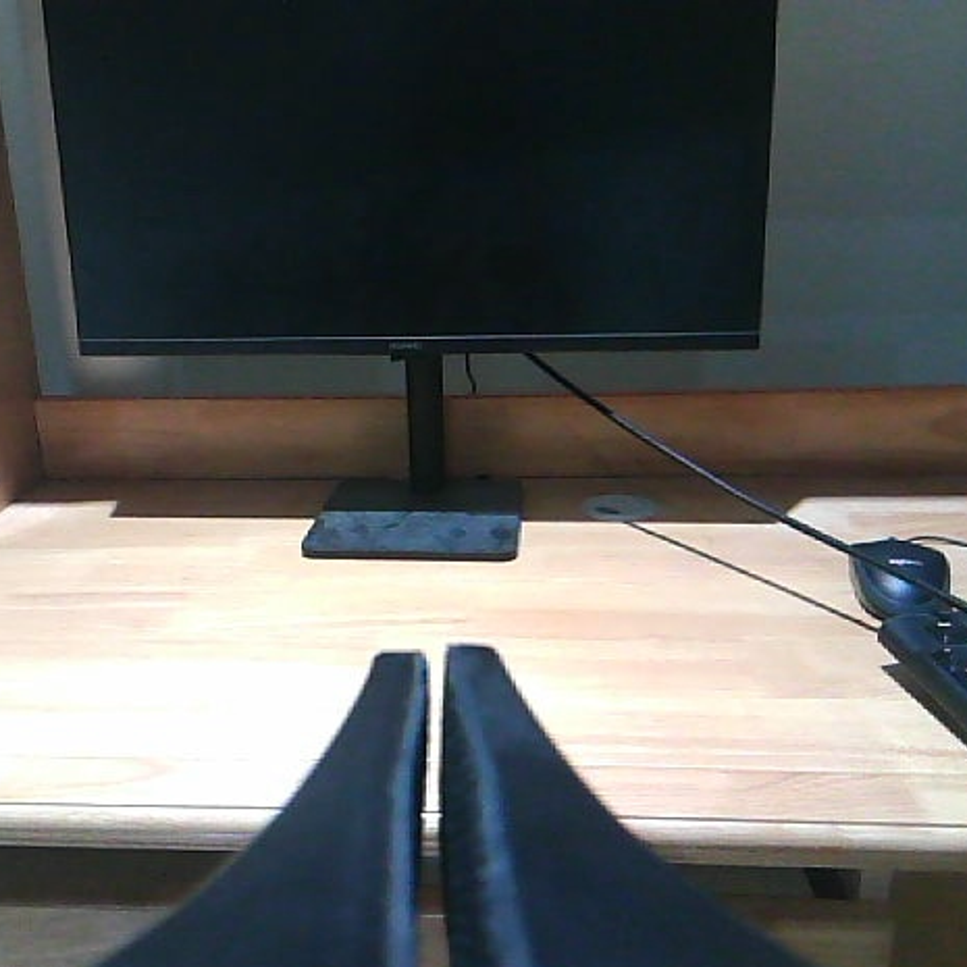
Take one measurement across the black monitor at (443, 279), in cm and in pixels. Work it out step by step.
True size ≈ 53.3 cm
Edges: (71, 279), (762, 279)
Size in the image = 762 - 71 = 691 px
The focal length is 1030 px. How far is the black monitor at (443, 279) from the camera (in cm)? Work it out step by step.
Depth = focal length × true size / size in the image = 1030 × 53.3 / 691 = 79.4 cm
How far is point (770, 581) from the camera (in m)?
0.75
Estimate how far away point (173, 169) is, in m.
0.79
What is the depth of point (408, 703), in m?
0.10
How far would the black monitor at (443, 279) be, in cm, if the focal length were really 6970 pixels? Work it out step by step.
Depth = focal length × true size / size in the image = 6970 × 53.3 / 691 = 537.6 cm
